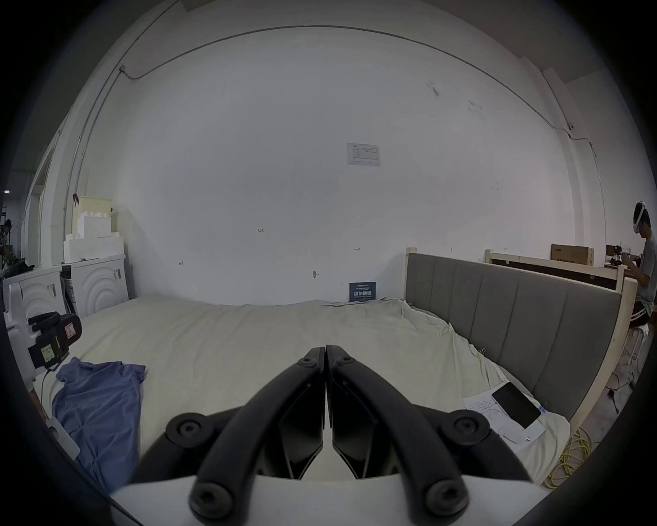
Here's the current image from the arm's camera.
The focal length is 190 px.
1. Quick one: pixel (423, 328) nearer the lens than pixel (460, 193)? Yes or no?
Yes
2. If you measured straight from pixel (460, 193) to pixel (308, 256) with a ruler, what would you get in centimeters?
127.2 cm
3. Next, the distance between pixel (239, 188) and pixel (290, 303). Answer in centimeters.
82.9 cm
